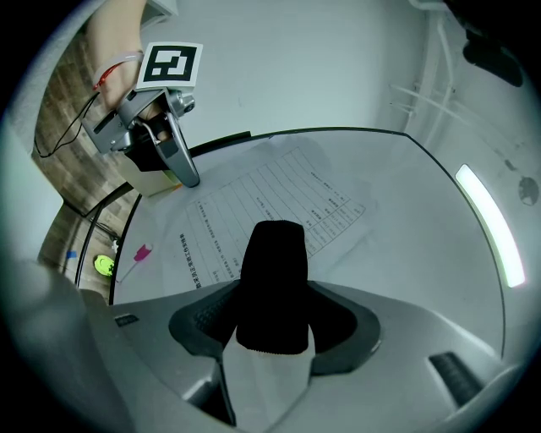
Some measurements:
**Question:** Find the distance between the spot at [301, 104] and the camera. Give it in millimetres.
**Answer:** About 269 mm

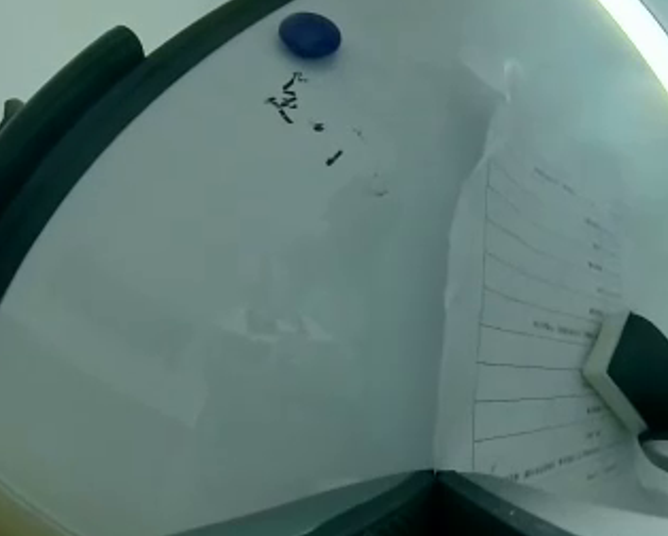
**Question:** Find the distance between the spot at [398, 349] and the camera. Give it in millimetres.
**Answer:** About 116 mm

